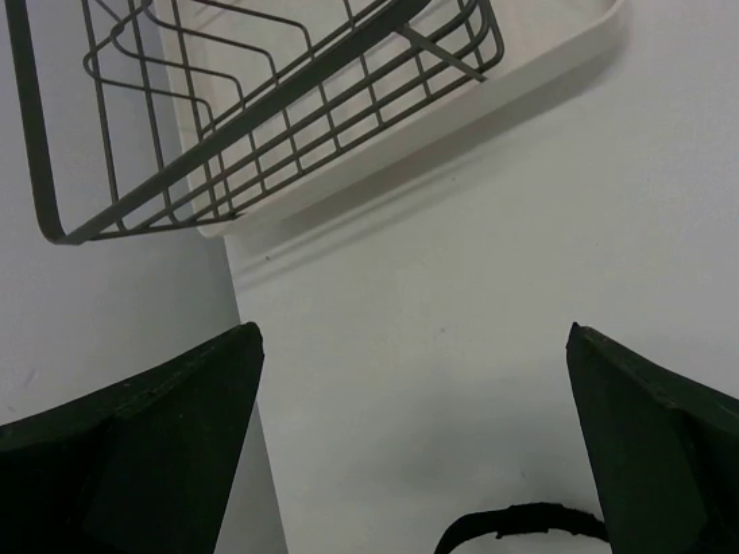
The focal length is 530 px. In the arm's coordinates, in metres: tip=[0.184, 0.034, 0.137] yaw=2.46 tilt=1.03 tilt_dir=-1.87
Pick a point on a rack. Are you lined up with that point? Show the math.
Rack: pixel (335, 66)
Going straight down, the gripper lands at: (562, 318)
Gap right in the picture ≈ -0.027 m
Gap up in the picture ≈ 0.082 m
Picture right, in the arm's axes = (cos(yaw), sin(yaw)) = (cos(2.46), sin(2.46)) = (-0.777, 0.630)
Picture up, in the arm's axes = (-sin(yaw), cos(yaw)) = (-0.630, -0.777)
Move = gap right · picture right + gap up · picture up = -0.027 · (-0.777, 0.630) + 0.082 · (-0.630, -0.777) = (-0.031, -0.081) m
New position = tip + move = (0.184, 0.034) + (-0.031, -0.081) = (0.153, -0.047) m
Length of the move = √((-0.031)² + (-0.081)²) = 0.087 m
Lined up (within 0.02 m)? 0.087 ≥ 0.02, so no
